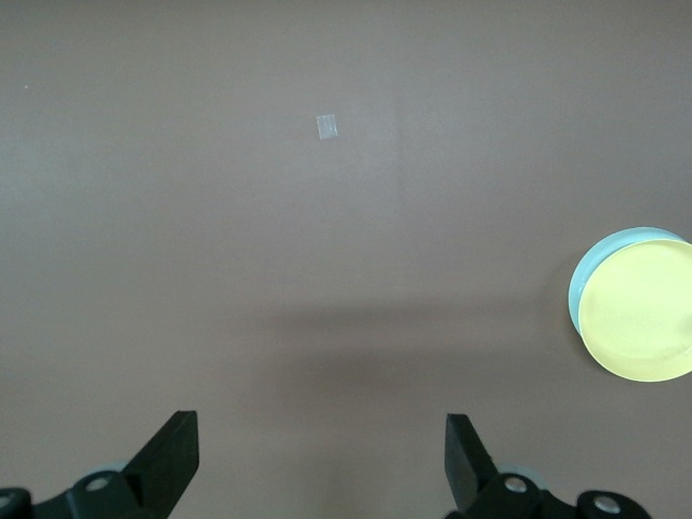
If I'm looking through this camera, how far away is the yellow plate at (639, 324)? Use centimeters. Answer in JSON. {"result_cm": 55.1}
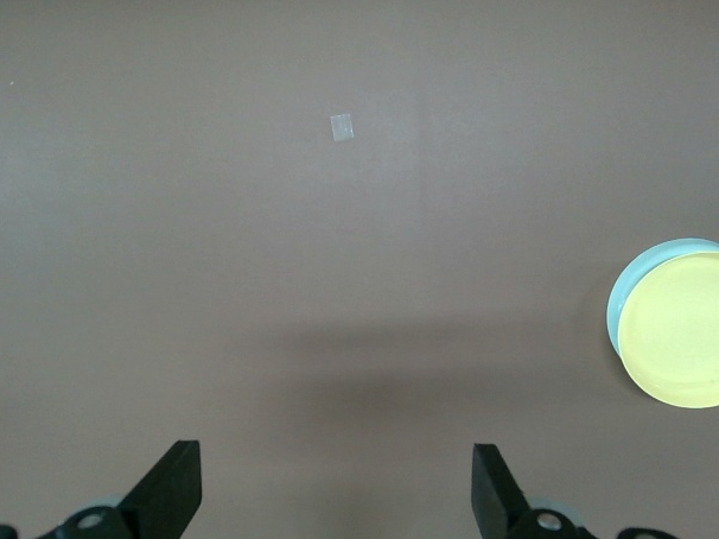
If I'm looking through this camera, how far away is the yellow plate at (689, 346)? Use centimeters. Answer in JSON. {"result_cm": 54.2}
